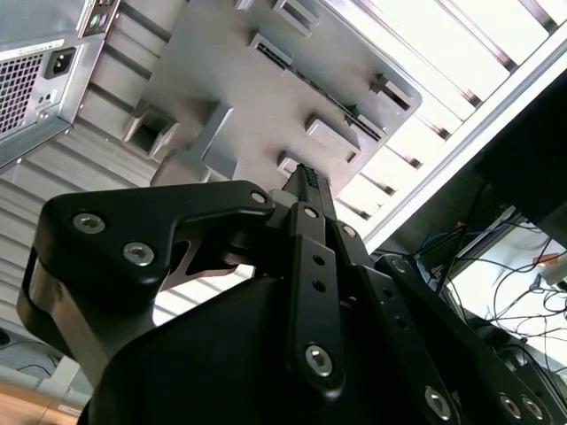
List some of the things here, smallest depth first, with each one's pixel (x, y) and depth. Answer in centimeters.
1. gray metal fixture plate: [274, 76]; 31.8 cm
2. black cable: [446, 271]; 118.8 cm
3. black cable: [447, 237]; 134.7 cm

